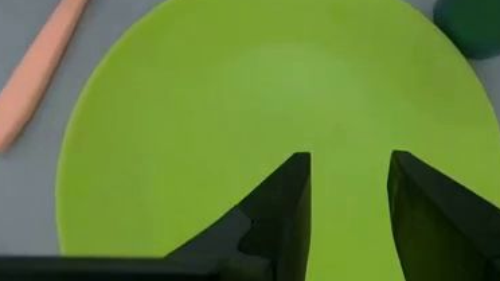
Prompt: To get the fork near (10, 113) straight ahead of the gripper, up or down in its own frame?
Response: down

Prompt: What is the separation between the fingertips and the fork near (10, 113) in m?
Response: 0.221m

